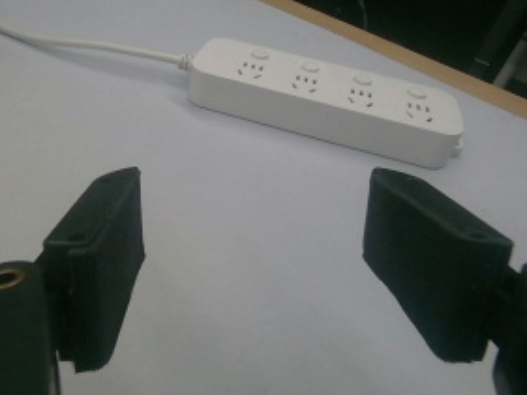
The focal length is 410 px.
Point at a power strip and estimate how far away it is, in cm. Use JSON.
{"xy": [325, 100], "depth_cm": 28.8}
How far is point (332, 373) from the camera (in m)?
0.176
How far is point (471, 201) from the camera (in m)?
0.272
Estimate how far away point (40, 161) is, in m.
0.254
